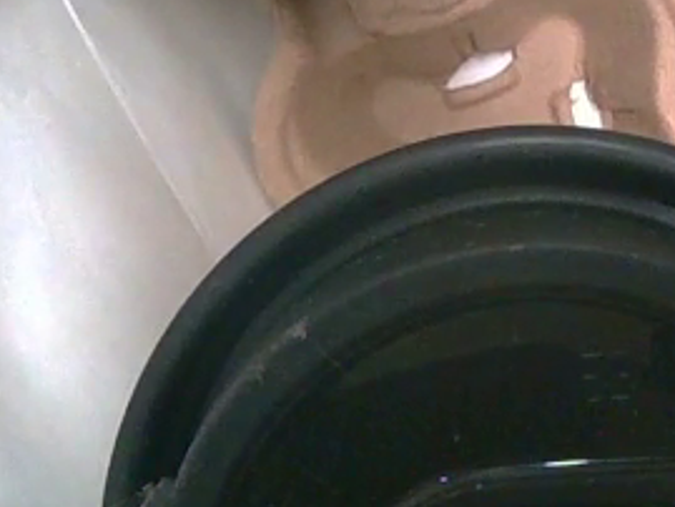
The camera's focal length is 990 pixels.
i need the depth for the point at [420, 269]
81 millimeters
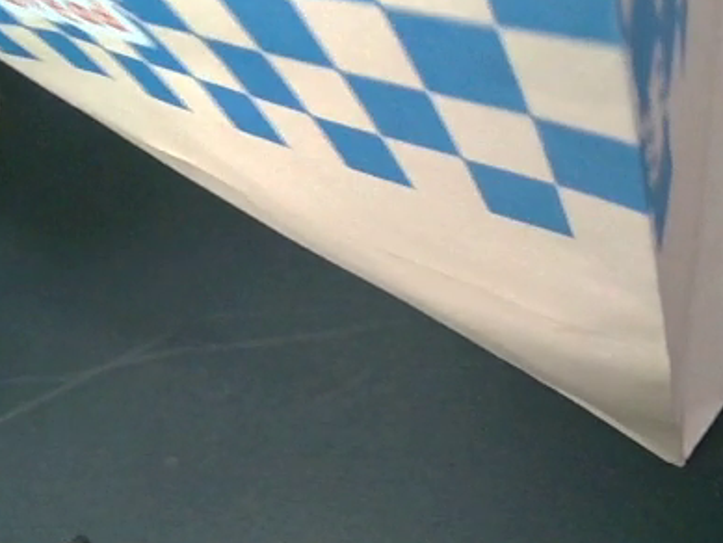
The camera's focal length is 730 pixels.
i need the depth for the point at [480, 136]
76 millimeters
